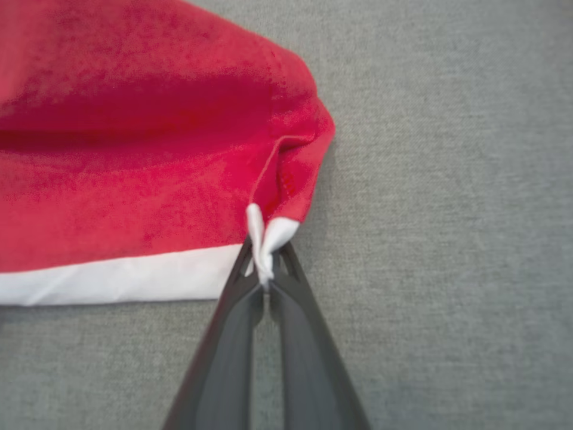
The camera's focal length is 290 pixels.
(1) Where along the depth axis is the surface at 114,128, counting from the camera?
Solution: About 11.6 centimeters
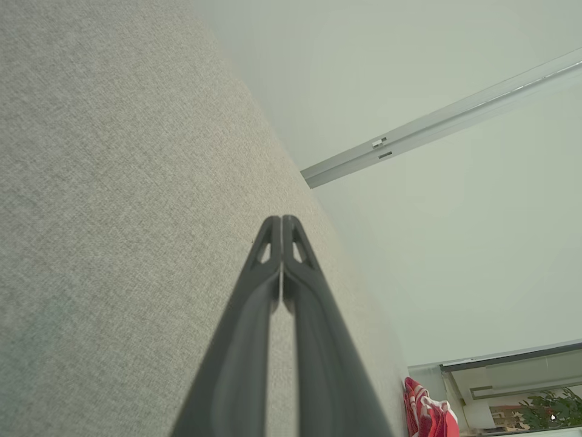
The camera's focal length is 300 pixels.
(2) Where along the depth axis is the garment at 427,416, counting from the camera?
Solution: About 46.2 centimeters
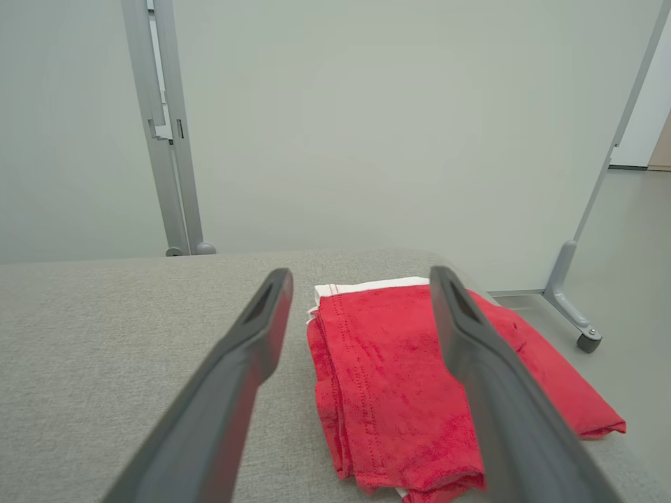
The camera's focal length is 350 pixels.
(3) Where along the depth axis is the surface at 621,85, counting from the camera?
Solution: About 73.1 centimeters
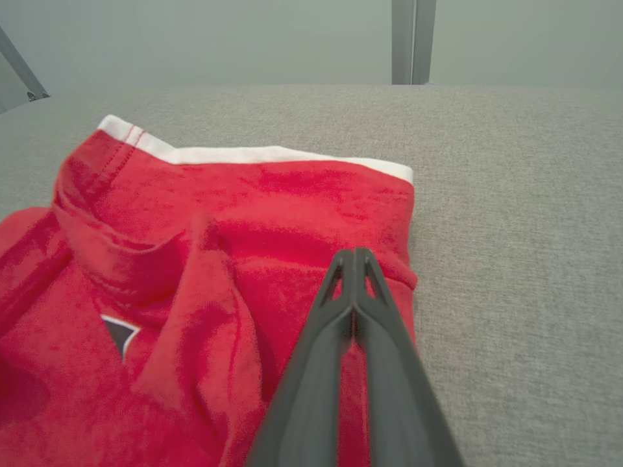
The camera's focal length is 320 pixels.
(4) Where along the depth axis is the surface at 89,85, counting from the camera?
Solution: About 77.5 centimeters
